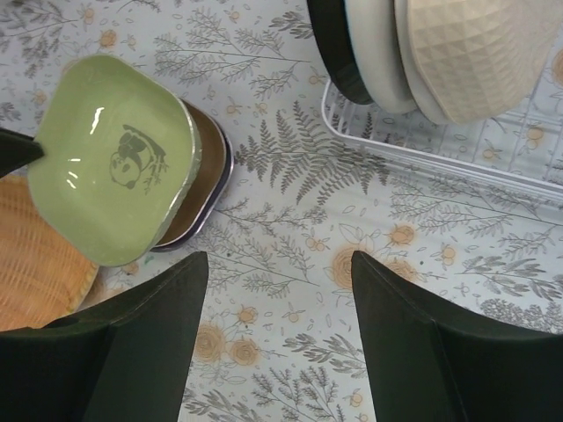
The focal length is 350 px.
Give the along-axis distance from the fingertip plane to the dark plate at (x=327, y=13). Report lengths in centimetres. 12.0 centimetres.
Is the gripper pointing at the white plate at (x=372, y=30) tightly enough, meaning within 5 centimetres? No.
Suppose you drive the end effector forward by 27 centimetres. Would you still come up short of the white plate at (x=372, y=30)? No.
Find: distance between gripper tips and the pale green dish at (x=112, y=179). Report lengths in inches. 8.8 inches.
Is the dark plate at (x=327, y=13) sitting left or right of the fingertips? Right.
